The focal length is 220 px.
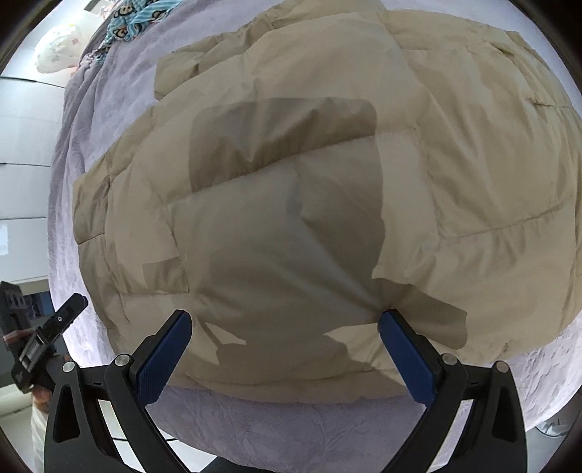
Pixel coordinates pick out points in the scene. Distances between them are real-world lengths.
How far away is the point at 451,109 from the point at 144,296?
235 mm

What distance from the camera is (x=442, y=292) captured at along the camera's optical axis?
0.281 ft

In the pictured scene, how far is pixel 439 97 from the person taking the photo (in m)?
0.07

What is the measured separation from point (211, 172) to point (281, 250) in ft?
0.18

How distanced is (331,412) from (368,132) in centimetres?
17.5

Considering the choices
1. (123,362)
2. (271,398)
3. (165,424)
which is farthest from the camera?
(165,424)

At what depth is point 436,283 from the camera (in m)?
0.09

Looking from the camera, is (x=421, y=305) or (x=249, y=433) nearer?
(x=421, y=305)

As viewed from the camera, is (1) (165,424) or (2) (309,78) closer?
(2) (309,78)

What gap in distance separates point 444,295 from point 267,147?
109 mm

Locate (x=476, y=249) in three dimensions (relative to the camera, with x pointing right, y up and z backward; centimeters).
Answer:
(8.9, 0.0, -7.7)

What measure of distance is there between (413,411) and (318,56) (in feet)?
0.74

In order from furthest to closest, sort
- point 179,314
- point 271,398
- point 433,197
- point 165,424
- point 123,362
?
point 165,424
point 271,398
point 179,314
point 433,197
point 123,362

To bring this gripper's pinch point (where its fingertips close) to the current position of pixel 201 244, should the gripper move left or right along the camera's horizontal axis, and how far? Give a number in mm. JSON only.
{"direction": "left", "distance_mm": 46}

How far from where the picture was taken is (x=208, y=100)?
105 mm

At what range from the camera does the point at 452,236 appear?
0.08 m

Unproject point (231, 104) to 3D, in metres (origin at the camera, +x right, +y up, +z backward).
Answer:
(-0.029, 0.075, -0.097)

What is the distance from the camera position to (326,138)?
90 mm

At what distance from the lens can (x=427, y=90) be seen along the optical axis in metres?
0.07

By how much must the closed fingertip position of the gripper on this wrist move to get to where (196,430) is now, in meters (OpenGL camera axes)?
(-0.096, -0.157, -0.038)

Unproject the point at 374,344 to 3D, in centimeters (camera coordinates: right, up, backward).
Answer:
(4.5, -4.9, -10.3)

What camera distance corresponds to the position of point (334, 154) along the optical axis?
3.52 inches

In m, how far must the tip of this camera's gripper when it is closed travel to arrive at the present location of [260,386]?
0.06

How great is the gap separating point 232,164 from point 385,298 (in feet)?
0.32

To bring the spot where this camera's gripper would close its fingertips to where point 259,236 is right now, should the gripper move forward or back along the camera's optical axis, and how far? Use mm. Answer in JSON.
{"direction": "back", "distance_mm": 27}

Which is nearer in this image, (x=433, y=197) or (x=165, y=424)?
(x=433, y=197)

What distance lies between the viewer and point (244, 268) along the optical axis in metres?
0.11
